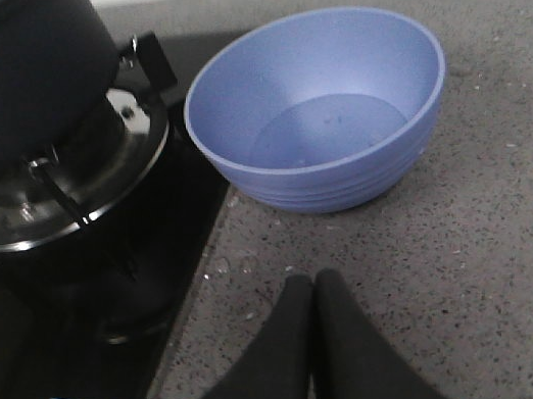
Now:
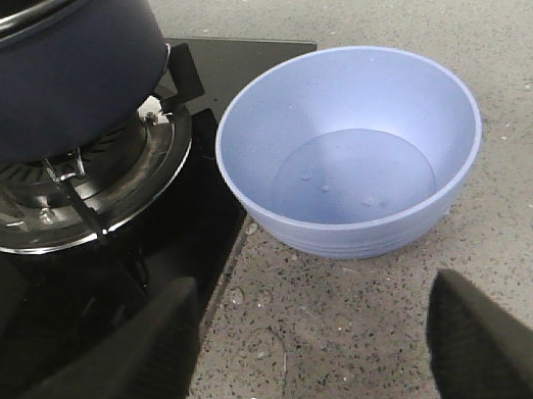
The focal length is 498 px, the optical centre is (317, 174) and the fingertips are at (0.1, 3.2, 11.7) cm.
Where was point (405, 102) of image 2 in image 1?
[373, 59]
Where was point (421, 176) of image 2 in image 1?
[394, 124]
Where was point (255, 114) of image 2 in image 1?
[225, 86]
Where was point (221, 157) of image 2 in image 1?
[190, 126]
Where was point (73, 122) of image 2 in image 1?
[28, 117]
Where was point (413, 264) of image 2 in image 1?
[396, 214]
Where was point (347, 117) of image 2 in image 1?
[320, 84]
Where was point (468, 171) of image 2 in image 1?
[436, 100]
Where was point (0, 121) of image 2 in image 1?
out of view
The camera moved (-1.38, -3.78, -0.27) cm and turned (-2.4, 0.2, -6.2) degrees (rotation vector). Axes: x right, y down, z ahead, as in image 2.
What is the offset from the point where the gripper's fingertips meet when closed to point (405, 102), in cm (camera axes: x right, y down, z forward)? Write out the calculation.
Same point in image 1: (373, 59)
Lens distortion: small
With the camera's turn undone = (373, 59) rotated by (2.4, -0.2, 6.2) degrees = (385, 44)
Shift in y = 44 - 102 = -58 px
Pixels from centre = 44 - 174 = -130 px
Depth = (focal length * move down - pixels from centre * move ahead) / shift = (498 * (-3.78) - (-130) * (-0.27)) / (-58) = (-1882.44 - 35.1) / (-58) = -1917.54 / (-58) = 33.1 cm
Right of the camera = (x - centre x) * depth / focal length = (405 - 317) * 33.1 / 498 = 5.8 cm
Down from the camera = (y - centre y) * depth / focal length = (102 - 174) * 33.1 / 498 = -4.8 cm
Offset = (right, down, depth) - fingertips = (5.8, -4.8, 33.1) - (0.1, 3.2, 11.7) = (5.7, -8.0, 21.4) cm
Between the fingers? no
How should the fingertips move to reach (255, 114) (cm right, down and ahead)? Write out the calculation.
Same point in image 1: (225, 86)
Lens distortion: small
With the camera's turn undone = (225, 86) rotated by (2.4, -0.2, 6.2) degrees = (234, 55)
Shift in y = 55 - 114 = -59 px
Pixels from centre = 55 - 174 = -119 px
Depth = (focal length * move down - pixels from centre * move ahead) / shift = (498 * (-3.78) - (-119) * (-0.27)) / (-59) = (-1882.44 - 32.13) / (-59) = -1914.57 / (-59) = 32.5 cm
Right of the camera = (x - centre x) * depth / focal length = (255 - 317) * 32.5 / 498 = -4.0 cm
Down from the camera = (y - centre y) * depth / focal length = (114 - 174) * 32.5 / 498 = -3.9 cm
Offset = (right, down, depth) - fingertips = (-4.0, -3.9, 32.5) - (0.1, 3.2, 11.7) = (-4.1, -7.1, 20.8) cm
Between the fingers? no
